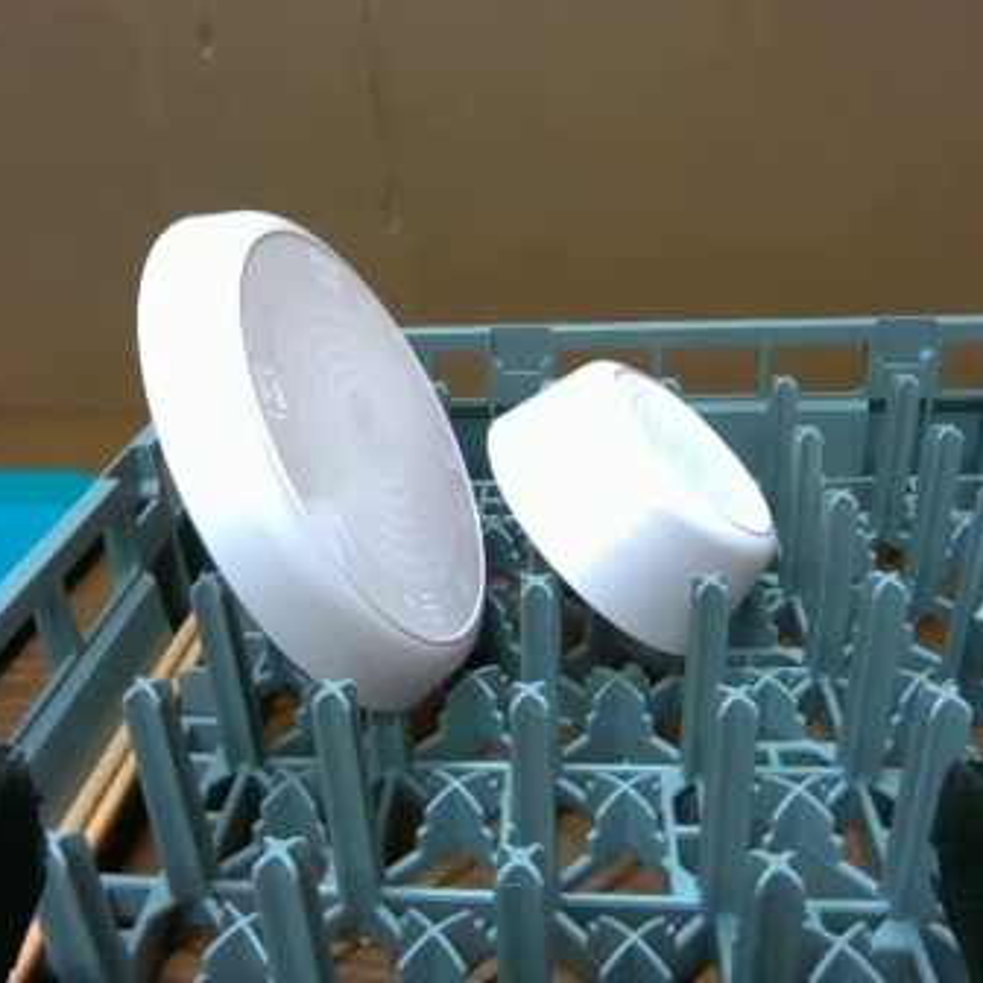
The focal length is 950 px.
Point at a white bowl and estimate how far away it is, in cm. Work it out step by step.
Location: (299, 416)
Endpoints: (204, 217), (421, 693)
Size in the image = sqrt((421 - 204)**2 + (693 - 217)**2) = 523 px
Actual size ~ 16.6 cm
Distance = focal length * actual size / size in the image = 950 * 16.6 / 523 = 30.2 cm
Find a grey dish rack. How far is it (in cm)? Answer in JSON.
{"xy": [741, 773], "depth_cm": 24.7}
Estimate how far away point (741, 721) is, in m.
0.240
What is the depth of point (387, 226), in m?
0.591
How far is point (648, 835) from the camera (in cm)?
30.0
